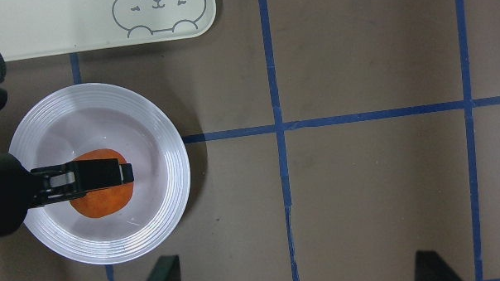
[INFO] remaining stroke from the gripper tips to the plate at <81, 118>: 308 mm
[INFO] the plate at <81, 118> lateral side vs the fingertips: left
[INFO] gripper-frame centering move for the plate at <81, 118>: left: 236 mm, up: 28 mm
